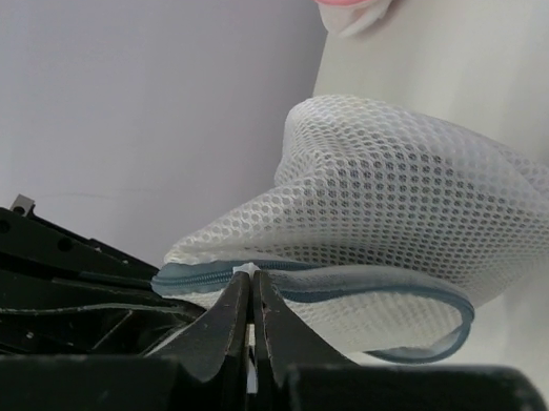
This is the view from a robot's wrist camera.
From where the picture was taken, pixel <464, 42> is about 37.9 centimetres away.
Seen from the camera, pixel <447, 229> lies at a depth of 17.3 centimetres.
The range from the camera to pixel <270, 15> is 72.6 centimetres.
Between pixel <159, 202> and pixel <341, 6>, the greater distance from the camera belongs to pixel <159, 202>.
